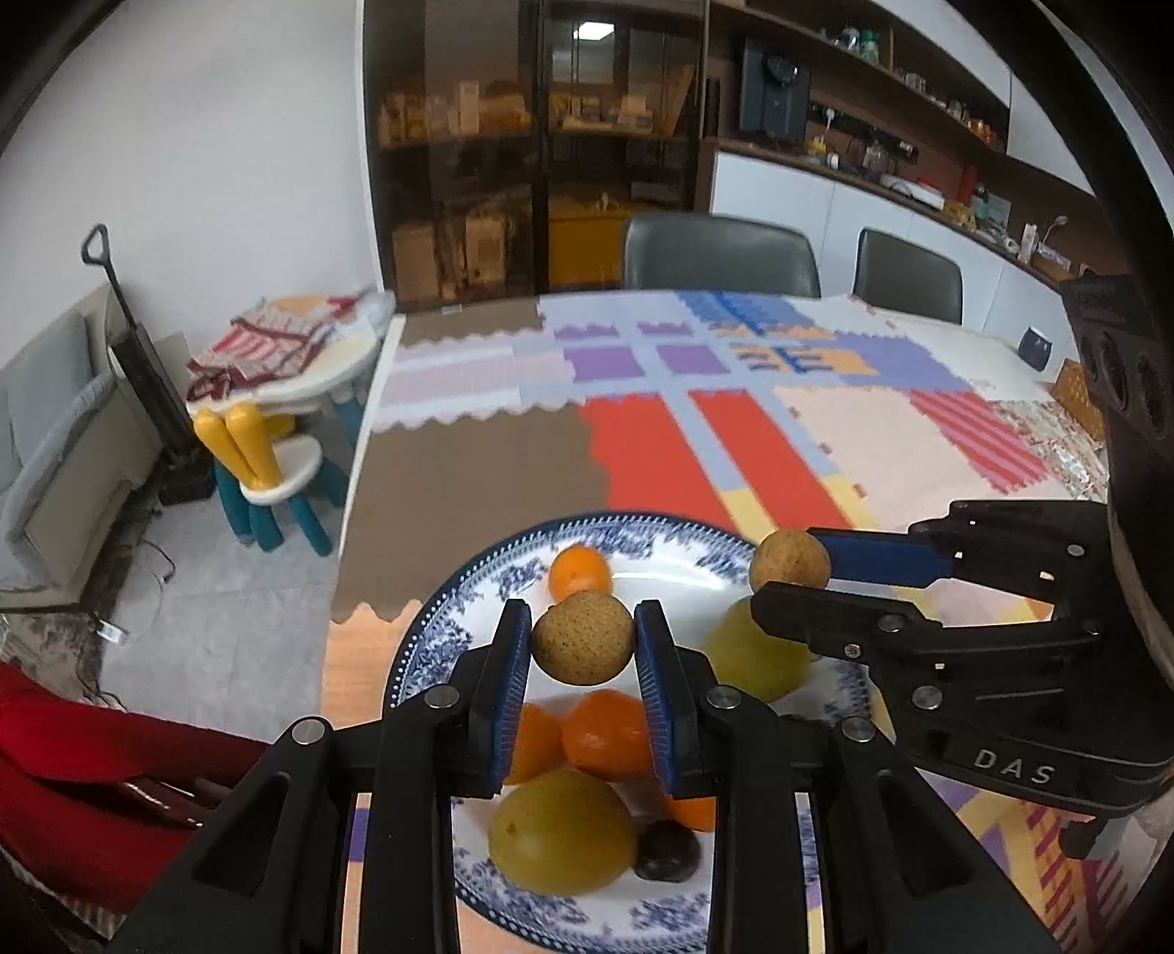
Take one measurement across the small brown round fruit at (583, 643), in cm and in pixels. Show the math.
Actual span ~ 2.4 cm
Opposite edges: (583, 591), (583, 685)
Span in the image = 685 - 591 = 94 px
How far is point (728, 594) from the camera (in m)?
0.22
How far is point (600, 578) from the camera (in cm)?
20.4
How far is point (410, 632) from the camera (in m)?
0.19
